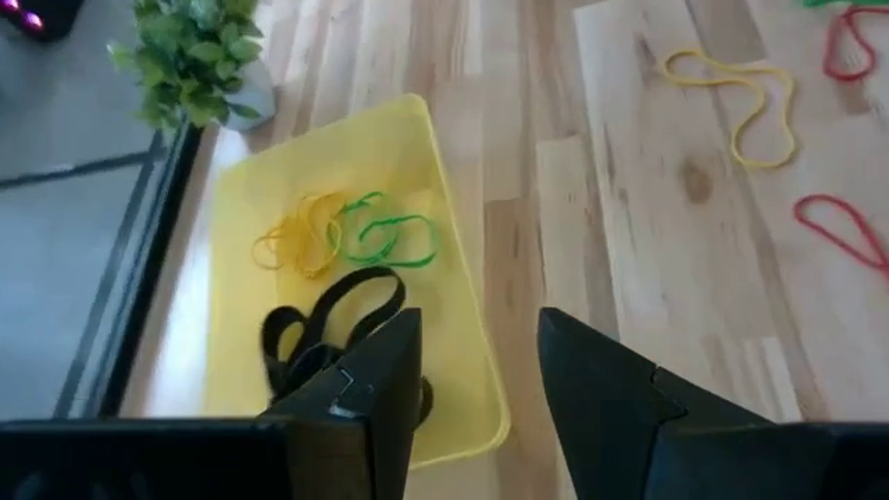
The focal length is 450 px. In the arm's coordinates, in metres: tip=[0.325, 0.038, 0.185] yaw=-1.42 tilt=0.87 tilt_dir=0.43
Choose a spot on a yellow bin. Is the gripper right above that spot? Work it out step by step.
Yellow bin: pixel (371, 153)
Going straight down, the gripper lands at: (565, 424)
Gap right in the picture ≈ -0.131 m
Gap up in the picture ≈ 0.216 m
Picture right, in the arm's axes = (cos(yaw), sin(yaw)) = (cos(-1.42), sin(-1.42)) = (0.150, -0.989)
Picture up, in the arm's axes = (-sin(yaw), cos(yaw)) = (0.989, 0.150)
Move = gap right × picture right + gap up × picture up = -0.131 × (0.150, -0.989) + 0.216 × (0.989, 0.150) = (0.194, 0.162) m
Goal = tip + move = (0.325, 0.038) + (0.194, 0.162) = (0.519, 0.200) m
Length of the move = √(0.194² + 0.162²) = 0.253 m
Lined up (within 0.02 m)? 0.253 ≥ 0.02, so no
